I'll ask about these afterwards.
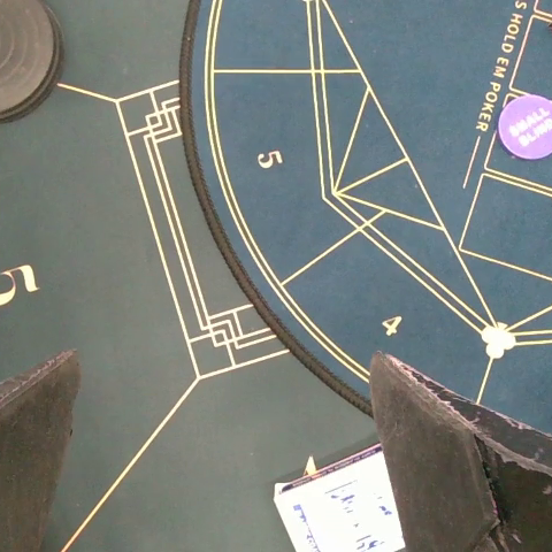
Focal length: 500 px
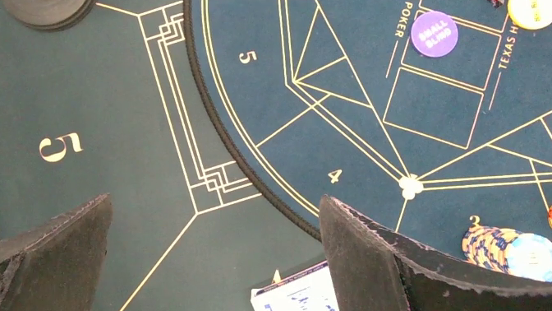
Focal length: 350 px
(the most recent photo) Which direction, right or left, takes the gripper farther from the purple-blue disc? Left
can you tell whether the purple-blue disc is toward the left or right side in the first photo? Right
